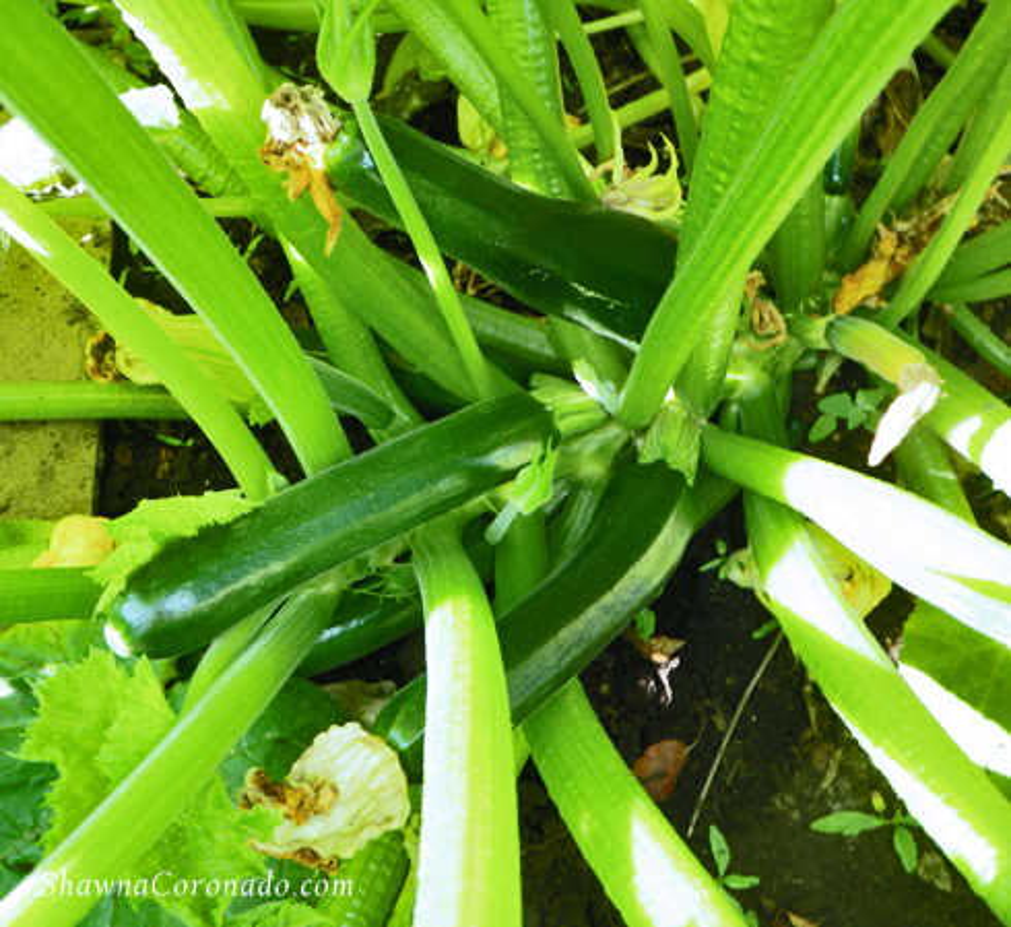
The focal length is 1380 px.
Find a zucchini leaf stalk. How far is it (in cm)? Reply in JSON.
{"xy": [463, 748], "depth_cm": 48.7}
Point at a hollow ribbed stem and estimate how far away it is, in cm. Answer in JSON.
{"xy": [426, 250], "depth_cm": 57.1}
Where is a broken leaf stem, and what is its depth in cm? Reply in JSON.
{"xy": [731, 729], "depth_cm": 77.0}
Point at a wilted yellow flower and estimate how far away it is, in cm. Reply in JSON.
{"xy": [333, 797], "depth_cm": 55.8}
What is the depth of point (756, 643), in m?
0.780
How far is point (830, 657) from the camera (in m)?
0.601
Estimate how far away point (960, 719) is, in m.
0.677
